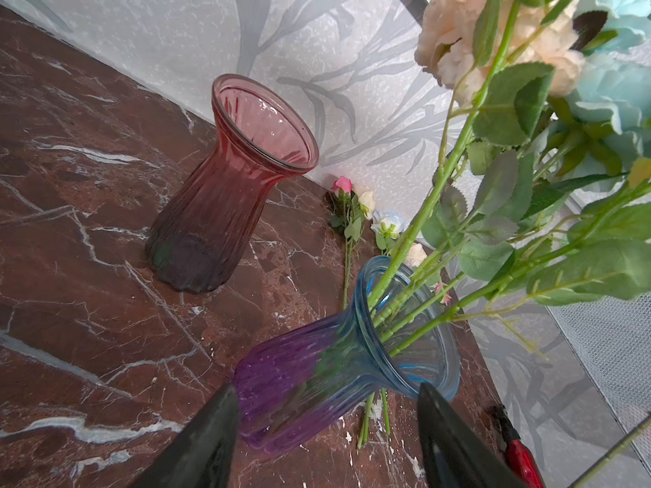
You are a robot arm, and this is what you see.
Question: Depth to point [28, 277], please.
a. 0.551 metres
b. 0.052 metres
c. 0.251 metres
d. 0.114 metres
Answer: c. 0.251 metres

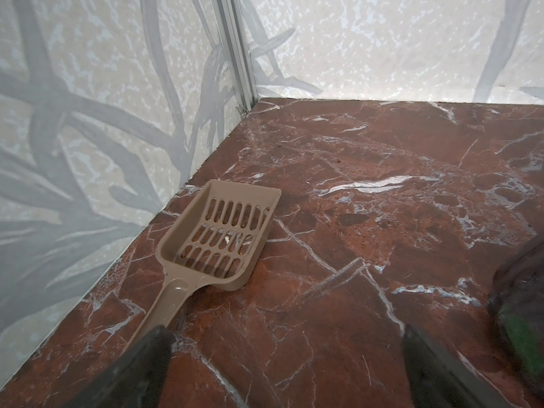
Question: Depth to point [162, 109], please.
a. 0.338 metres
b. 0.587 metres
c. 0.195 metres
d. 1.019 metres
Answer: a. 0.338 metres

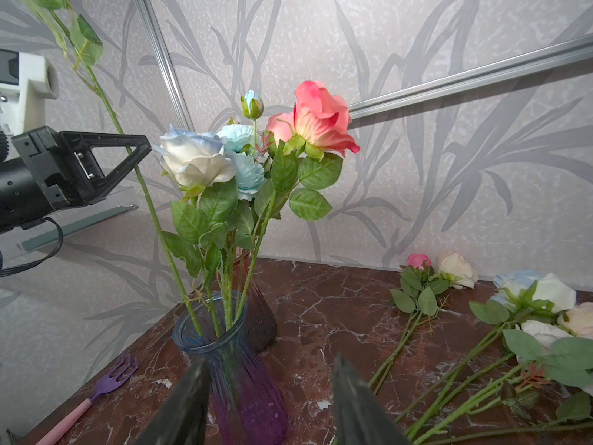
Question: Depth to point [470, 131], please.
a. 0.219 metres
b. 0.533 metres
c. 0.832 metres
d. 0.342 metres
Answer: b. 0.533 metres

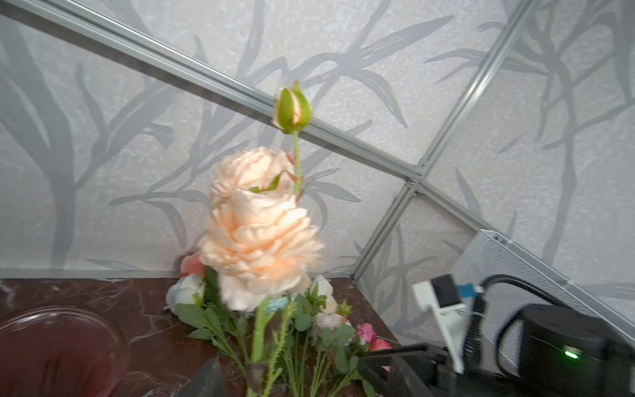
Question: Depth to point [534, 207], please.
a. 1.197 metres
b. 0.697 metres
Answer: b. 0.697 metres

